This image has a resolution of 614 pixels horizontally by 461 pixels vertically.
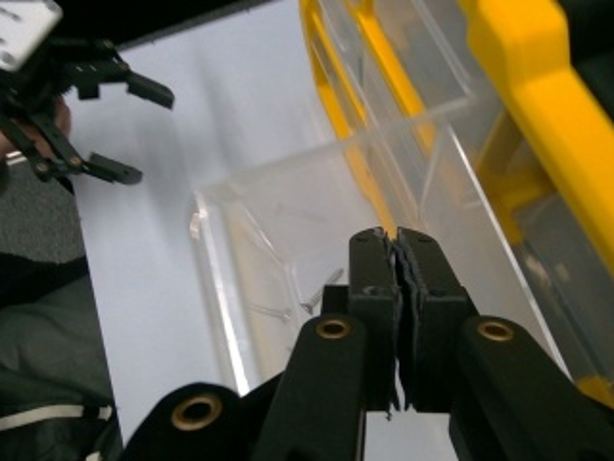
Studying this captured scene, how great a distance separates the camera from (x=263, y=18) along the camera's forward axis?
0.534 m

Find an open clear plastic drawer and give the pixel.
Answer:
[344, 250]

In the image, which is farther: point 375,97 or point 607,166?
point 375,97

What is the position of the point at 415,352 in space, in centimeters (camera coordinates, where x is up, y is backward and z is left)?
(-2.3, -7.7, -2.1)

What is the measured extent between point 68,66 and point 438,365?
0.394 m

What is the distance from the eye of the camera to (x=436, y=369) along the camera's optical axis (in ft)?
0.253

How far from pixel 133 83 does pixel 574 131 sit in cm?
37.3

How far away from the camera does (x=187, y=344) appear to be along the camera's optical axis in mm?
404

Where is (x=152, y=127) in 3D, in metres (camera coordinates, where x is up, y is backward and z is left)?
(0.119, -0.499, 0.177)

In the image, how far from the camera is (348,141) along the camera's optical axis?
0.119 metres

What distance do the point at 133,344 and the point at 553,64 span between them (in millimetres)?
415

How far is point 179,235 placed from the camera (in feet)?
1.464

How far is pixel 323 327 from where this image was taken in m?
0.072

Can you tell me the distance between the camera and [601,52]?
0.102 metres

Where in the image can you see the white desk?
(179,116)

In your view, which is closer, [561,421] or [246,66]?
[561,421]

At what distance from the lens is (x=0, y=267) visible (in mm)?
593

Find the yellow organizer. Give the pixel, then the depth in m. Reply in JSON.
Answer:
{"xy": [603, 164], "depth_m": 0.093}

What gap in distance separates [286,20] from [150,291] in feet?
1.192

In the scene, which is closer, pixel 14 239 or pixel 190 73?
pixel 190 73
